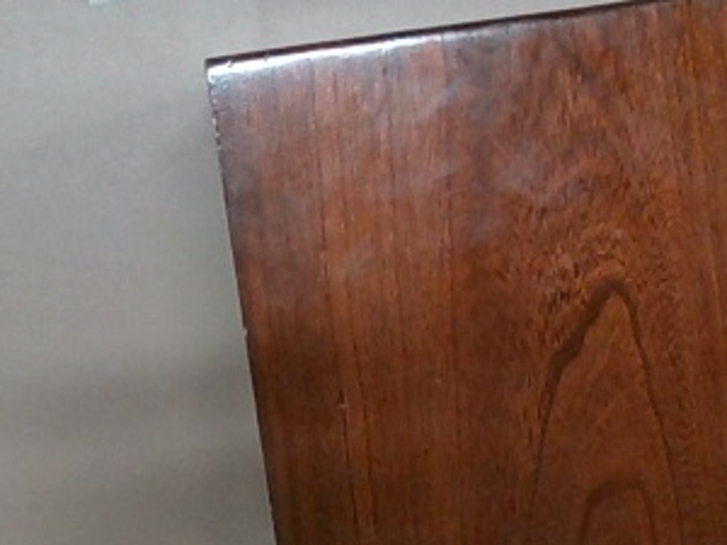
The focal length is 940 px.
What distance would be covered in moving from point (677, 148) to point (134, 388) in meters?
0.358

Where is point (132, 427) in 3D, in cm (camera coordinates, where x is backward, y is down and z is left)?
(-59.7, 10.1, 15.1)

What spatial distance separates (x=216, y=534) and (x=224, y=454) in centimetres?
5.6

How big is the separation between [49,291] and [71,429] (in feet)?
0.301

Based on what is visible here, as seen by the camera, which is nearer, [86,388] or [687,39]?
[687,39]

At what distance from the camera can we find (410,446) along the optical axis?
0.408 meters

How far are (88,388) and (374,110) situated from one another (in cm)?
30.7

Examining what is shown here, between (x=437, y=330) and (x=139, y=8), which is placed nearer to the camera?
(x=437, y=330)

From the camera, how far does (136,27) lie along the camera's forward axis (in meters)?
0.564

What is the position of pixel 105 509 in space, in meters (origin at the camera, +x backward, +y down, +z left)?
(-0.602, 0.157, 0.171)

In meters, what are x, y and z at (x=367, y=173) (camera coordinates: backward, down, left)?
(-0.389, -0.040, -0.001)

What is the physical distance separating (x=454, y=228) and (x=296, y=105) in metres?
0.083

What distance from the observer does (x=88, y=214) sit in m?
0.575

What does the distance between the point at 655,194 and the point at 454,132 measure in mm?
90

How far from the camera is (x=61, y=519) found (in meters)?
0.598

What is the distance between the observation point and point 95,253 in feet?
1.900

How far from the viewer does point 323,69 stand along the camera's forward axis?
380 millimetres

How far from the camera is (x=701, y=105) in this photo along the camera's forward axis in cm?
40.4

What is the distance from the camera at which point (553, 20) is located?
391 millimetres

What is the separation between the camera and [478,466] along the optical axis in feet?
1.357
